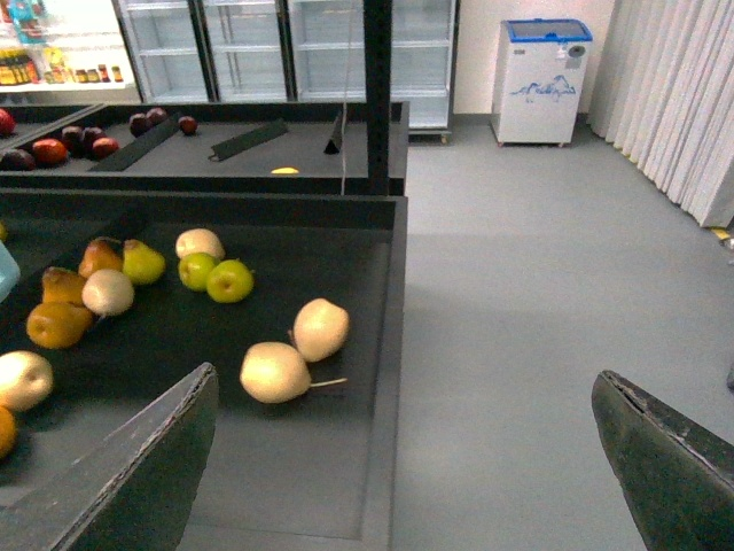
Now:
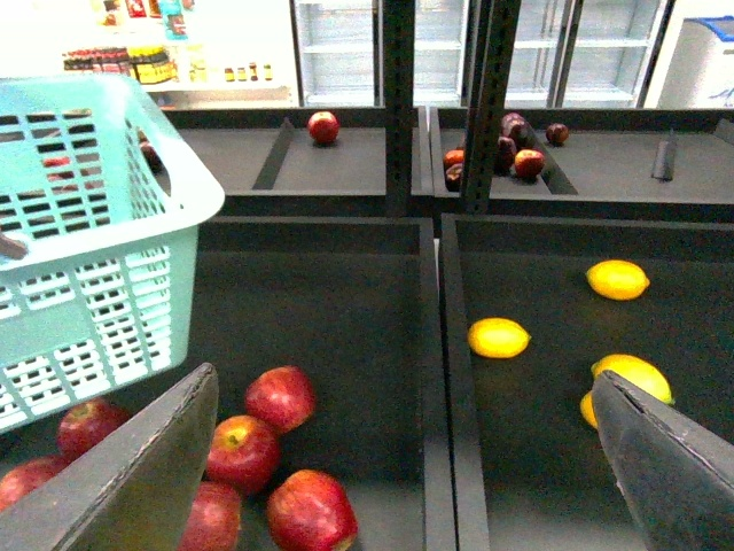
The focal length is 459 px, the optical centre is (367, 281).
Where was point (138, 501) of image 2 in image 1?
on the gripper
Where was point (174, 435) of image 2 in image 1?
on the gripper
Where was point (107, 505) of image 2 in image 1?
on the gripper
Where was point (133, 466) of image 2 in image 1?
on the gripper
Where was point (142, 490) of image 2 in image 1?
on the gripper
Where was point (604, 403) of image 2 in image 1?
on the gripper
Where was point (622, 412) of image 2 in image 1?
on the gripper
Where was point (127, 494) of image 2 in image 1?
on the gripper
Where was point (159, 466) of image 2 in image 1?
on the gripper
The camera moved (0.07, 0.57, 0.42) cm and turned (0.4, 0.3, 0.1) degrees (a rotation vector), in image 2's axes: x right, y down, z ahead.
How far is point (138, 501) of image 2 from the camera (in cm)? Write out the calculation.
Match in image 1: it moves with the camera, so can't triangulate
Depth by eye ~ 7.1 cm
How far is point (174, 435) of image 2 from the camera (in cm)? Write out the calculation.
Match in image 1: it moves with the camera, so can't triangulate
Depth by eye ~ 7.9 cm
